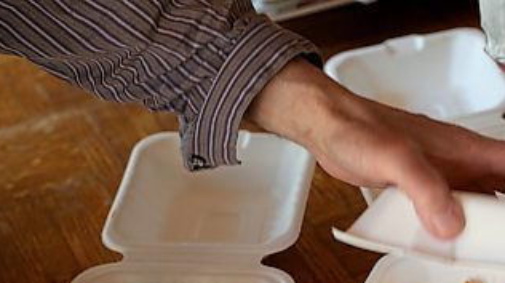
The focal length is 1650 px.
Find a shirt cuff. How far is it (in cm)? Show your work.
Position in the image: (238, 90)
Edges: (187, 167), (280, 27)
Size in the image = √((280 - 187)² + (167 - 27)²) = 168 px
Physical size ≈ 10.4 cm
Distance from the camera = focal length · physical size / size in the image = 1650 · 10.4 / 168 = 102.1 cm
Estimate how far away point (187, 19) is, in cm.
102.5
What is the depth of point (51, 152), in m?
1.277
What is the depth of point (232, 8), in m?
1.035
